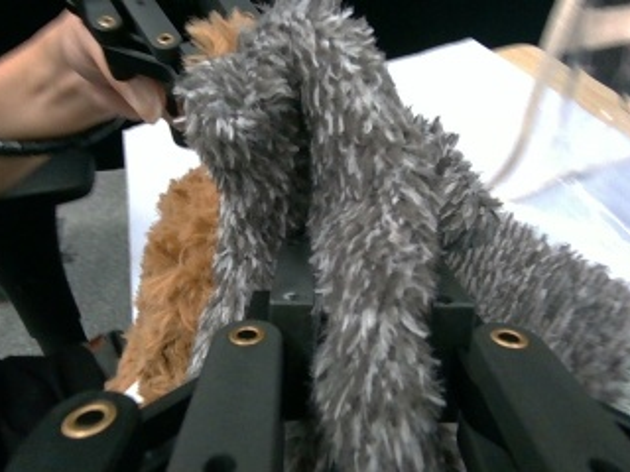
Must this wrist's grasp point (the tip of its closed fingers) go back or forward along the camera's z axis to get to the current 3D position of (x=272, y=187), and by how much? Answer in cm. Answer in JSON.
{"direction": "back", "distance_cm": 2.1}

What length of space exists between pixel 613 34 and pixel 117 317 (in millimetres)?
1206

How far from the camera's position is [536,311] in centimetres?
9.9

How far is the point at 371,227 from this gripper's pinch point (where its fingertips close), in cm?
3.6

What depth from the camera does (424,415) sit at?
6.5 cm

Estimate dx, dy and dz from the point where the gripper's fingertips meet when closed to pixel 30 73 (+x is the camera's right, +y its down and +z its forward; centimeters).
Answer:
(-19.8, -11.5, 17.0)

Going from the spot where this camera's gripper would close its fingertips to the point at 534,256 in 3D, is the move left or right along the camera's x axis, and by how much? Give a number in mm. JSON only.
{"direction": "right", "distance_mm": 42}

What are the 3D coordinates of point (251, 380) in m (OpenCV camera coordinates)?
(-0.009, 0.021, 0.060)

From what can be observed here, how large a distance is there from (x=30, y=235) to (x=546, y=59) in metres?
0.502

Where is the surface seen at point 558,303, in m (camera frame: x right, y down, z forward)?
(0.055, 0.015, 0.097)

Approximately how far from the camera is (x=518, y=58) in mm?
599

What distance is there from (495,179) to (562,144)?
161 mm

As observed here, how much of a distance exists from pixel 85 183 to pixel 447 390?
446 mm

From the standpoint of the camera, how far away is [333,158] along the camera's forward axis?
8.3 cm

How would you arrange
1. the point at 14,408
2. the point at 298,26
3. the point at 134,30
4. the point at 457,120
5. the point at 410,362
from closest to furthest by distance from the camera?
1. the point at 410,362
2. the point at 298,26
3. the point at 134,30
4. the point at 14,408
5. the point at 457,120

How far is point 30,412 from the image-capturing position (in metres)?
0.339

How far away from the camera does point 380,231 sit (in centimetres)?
7.6

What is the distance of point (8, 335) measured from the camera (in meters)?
1.152

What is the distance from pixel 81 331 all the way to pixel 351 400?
62.4cm

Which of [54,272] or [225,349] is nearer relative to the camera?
[225,349]

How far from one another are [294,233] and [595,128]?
0.485 meters

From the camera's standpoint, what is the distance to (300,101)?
8.7 cm

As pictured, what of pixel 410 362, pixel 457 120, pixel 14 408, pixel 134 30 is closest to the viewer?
pixel 410 362

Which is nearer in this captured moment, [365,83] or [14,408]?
[365,83]

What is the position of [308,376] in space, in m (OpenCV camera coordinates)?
(-0.001, 0.025, 0.077)

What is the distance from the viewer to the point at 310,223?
9.3 cm
